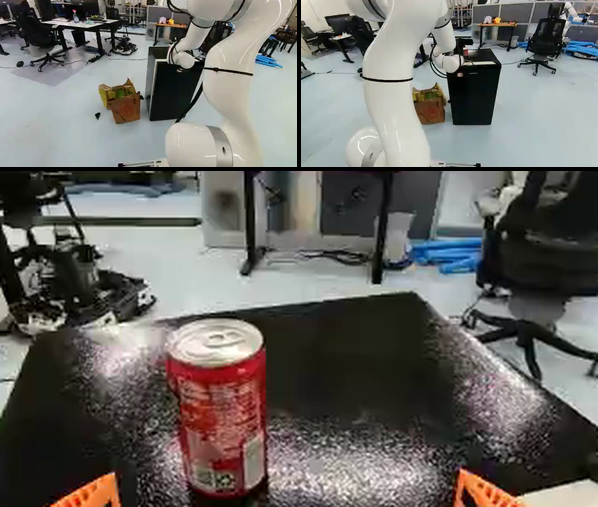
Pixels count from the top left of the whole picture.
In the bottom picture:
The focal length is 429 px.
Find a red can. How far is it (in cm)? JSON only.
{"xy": [218, 414], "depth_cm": 24.9}
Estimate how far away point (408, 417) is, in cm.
35.5
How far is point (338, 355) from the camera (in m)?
0.441
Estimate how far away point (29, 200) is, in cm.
251.8
